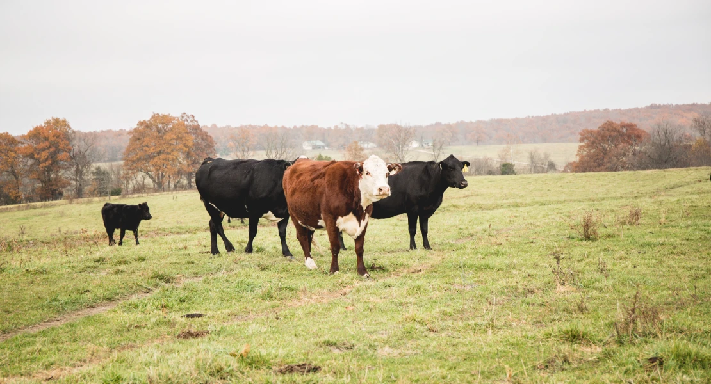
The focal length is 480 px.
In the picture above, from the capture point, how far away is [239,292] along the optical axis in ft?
28.1

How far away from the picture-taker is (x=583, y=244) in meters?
12.1

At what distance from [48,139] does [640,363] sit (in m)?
68.8

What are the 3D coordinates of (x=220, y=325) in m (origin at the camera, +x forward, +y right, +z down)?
(6.68, -1.87, 1.85)

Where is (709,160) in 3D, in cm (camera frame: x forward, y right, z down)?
(5831, 4278, -383)

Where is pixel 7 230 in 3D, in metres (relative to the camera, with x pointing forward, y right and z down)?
(29.91, -21.58, 2.40)

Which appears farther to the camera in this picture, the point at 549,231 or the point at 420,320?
the point at 549,231

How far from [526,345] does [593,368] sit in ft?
2.66

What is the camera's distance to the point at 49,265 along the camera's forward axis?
36.7 ft

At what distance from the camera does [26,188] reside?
58.0m

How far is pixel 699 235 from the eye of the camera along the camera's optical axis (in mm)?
12016

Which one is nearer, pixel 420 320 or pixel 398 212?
pixel 420 320

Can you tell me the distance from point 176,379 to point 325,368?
138 centimetres

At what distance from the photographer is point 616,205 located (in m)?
22.6

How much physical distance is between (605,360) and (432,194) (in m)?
9.38

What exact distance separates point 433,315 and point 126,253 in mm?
9506

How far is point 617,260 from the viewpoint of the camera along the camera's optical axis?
990 cm

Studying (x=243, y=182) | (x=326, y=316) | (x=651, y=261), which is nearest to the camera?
(x=326, y=316)

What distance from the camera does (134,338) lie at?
20.8 feet

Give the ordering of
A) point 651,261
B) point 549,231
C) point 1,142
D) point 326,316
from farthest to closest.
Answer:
point 1,142 → point 549,231 → point 651,261 → point 326,316

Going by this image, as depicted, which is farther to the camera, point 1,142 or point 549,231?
point 1,142

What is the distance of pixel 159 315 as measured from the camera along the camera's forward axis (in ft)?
24.0

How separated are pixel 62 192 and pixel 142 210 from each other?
46447mm
